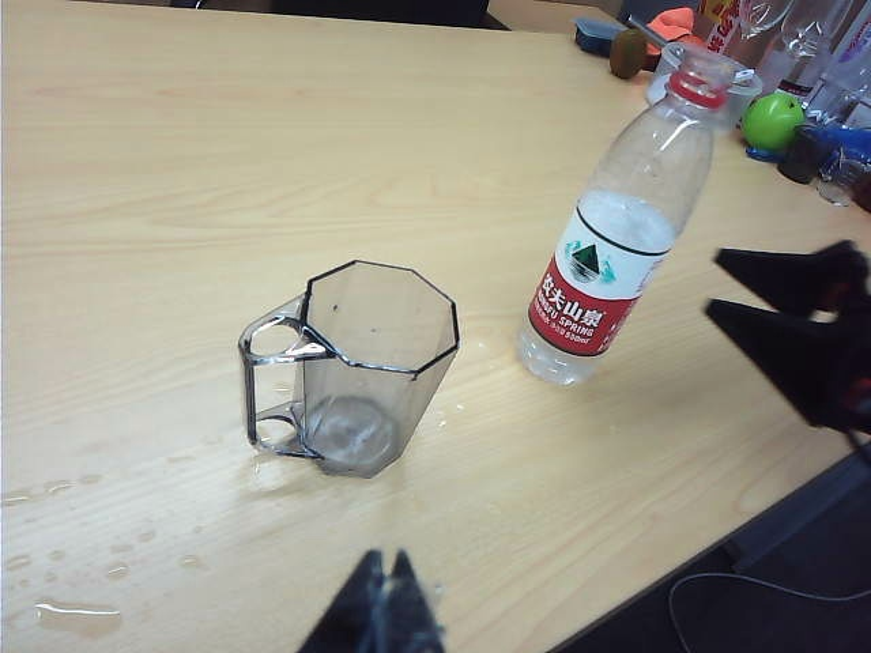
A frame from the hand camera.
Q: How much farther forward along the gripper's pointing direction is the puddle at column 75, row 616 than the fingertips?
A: 110mm
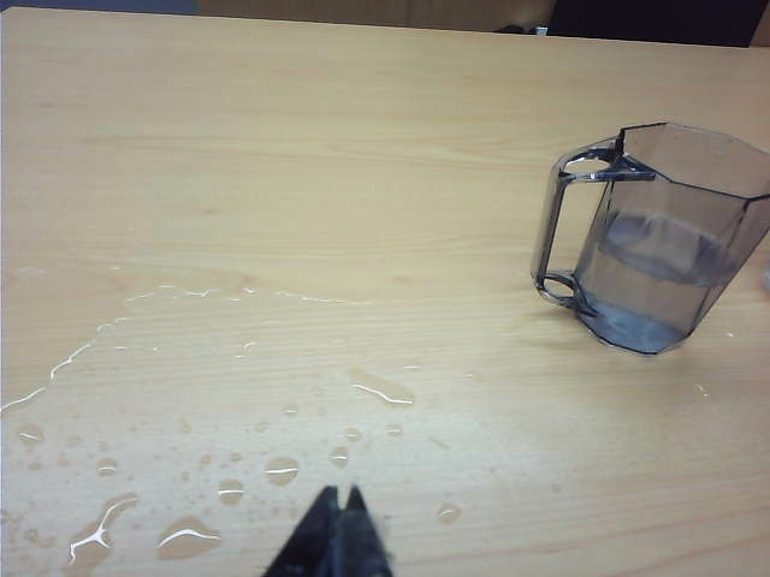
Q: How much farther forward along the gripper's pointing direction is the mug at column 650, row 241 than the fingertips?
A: 175mm
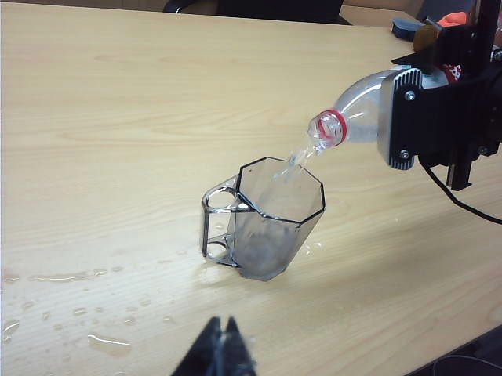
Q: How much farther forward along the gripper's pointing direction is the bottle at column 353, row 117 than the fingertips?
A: 235mm
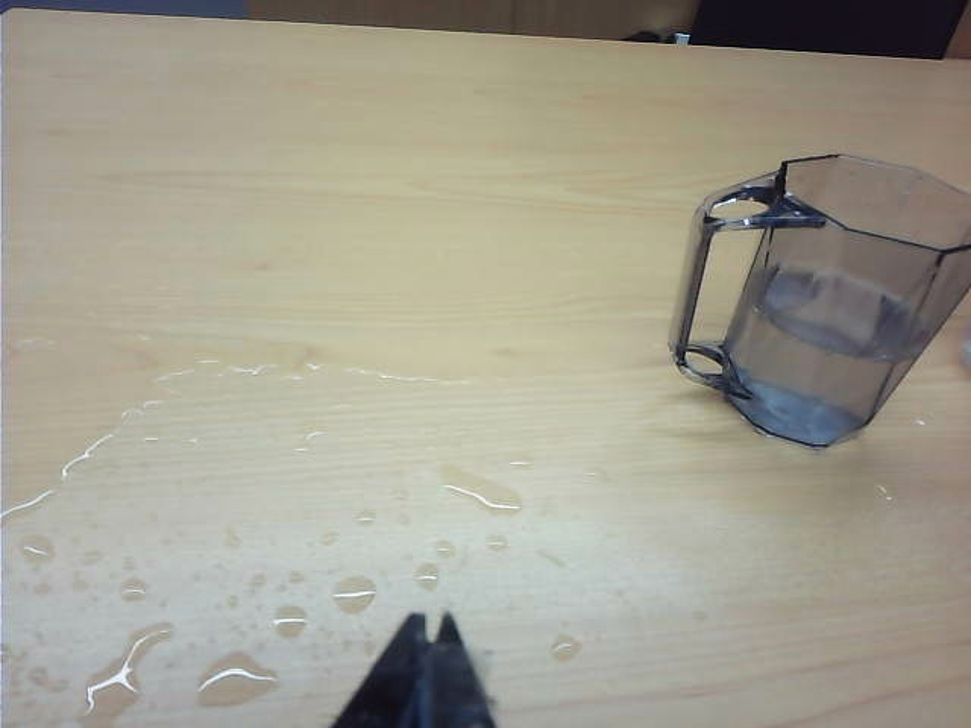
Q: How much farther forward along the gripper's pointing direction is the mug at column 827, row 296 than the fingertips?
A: 172mm
